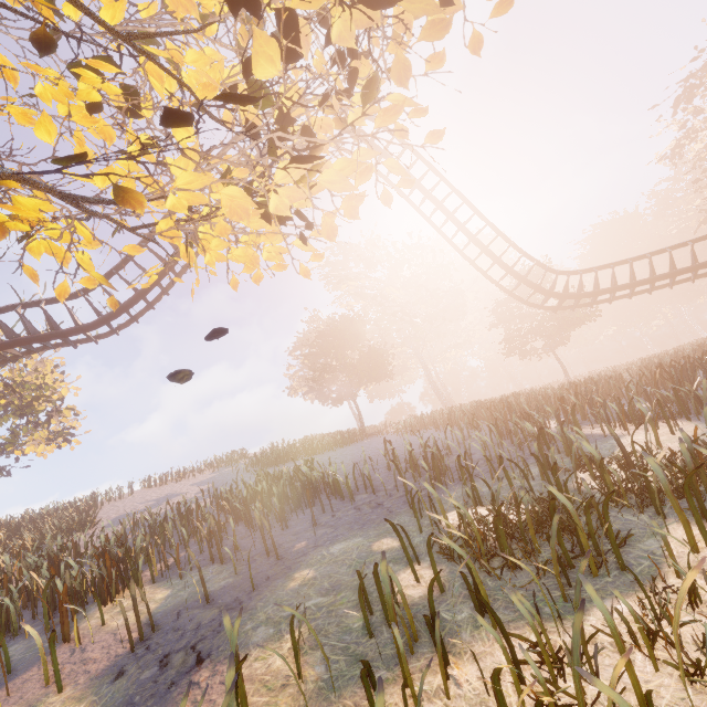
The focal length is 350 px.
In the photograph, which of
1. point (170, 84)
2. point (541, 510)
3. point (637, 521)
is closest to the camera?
point (637, 521)

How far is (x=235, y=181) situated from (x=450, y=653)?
591 centimetres

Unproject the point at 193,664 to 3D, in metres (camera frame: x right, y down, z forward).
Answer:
(-2.07, 4.03, 4.58)

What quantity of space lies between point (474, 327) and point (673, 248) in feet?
112

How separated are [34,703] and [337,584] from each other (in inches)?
168

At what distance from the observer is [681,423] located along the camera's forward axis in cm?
848

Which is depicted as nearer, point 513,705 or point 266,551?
point 513,705

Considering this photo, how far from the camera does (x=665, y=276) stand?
18422 mm

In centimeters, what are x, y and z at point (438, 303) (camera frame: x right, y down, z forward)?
(906, -539, 3791)

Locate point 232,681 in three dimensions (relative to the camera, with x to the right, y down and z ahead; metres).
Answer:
(-0.85, 2.31, 2.50)

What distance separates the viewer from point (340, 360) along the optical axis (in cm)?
3130

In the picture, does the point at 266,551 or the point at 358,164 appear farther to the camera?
the point at 266,551

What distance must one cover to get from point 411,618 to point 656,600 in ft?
7.91

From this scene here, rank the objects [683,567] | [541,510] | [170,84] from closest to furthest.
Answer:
1. [683,567]
2. [541,510]
3. [170,84]

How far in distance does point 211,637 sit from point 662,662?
5.31 metres

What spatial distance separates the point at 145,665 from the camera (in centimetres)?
489

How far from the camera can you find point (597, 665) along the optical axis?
2.60 m

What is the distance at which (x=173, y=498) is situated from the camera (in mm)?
21938

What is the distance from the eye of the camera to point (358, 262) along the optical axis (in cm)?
4569

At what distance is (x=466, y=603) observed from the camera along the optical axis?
167 inches

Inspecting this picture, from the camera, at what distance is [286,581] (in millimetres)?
6203

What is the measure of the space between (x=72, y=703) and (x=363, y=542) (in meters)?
4.53

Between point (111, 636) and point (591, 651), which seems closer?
point (591, 651)
